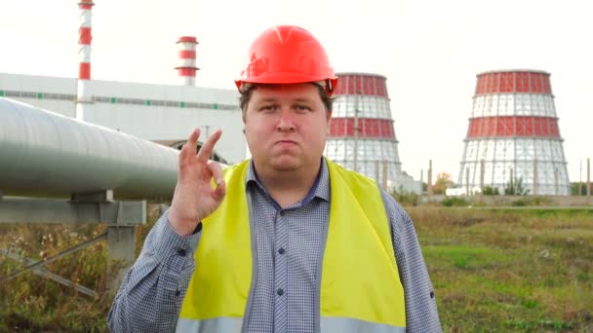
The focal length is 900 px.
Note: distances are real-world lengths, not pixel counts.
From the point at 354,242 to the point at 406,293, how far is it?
0.19m

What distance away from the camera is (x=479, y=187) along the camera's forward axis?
146 ft

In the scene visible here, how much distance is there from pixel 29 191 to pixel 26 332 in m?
0.95

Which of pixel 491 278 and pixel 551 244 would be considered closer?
pixel 491 278

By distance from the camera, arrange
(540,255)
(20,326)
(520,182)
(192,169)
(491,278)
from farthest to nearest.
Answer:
(520,182) → (540,255) → (491,278) → (20,326) → (192,169)

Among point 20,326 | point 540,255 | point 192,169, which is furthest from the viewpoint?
point 540,255

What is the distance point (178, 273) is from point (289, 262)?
0.29 metres

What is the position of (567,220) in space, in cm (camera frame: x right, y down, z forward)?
(579, 116, 1917)

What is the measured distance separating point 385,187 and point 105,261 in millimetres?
27618

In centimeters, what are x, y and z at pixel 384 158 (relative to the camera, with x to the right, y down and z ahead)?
(442, -42, 4494)

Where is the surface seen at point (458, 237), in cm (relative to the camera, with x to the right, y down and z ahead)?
(283, 123, 1564)

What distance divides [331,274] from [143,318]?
0.47 meters

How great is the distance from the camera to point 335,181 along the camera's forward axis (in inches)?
95.0

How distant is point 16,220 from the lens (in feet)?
20.5

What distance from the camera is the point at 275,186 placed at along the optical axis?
7.68 feet

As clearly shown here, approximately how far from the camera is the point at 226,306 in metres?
2.20

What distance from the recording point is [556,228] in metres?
17.5

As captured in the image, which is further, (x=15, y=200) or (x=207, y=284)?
(x=15, y=200)

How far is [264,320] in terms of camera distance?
2184 mm

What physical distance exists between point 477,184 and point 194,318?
147ft

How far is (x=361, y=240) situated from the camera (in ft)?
7.63

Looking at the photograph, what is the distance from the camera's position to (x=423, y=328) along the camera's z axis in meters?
2.33
